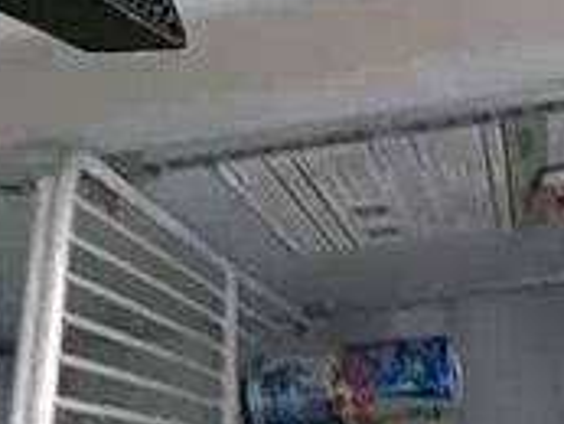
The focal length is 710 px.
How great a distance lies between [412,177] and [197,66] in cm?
13.3

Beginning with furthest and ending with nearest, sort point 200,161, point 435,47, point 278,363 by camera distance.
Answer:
point 278,363
point 200,161
point 435,47

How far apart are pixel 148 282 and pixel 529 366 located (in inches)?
12.88

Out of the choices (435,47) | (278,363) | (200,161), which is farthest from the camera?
(278,363)

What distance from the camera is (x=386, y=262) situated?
49.0cm

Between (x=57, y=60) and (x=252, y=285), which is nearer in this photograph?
(x=57, y=60)

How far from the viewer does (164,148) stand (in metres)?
0.34

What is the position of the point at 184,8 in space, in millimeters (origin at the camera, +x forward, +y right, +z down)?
(259, -32, -70)

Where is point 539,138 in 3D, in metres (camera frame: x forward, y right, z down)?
(0.326, 0.123, -0.036)

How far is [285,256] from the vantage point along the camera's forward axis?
0.47 m

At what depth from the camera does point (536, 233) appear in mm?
437

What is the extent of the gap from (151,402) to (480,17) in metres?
0.24

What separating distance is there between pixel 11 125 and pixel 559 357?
0.42m

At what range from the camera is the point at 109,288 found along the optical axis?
1.154ft

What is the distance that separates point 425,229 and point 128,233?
0.18 m

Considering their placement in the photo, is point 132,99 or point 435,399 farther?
point 435,399

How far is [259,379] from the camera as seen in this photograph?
43.9cm

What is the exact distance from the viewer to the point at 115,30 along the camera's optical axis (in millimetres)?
169

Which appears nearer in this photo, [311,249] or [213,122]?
[213,122]

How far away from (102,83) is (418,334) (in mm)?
370

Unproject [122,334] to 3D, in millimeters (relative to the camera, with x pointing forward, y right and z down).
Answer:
(343, -70, 56)

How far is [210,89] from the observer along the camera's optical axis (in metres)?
0.30

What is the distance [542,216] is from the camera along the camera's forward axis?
413mm
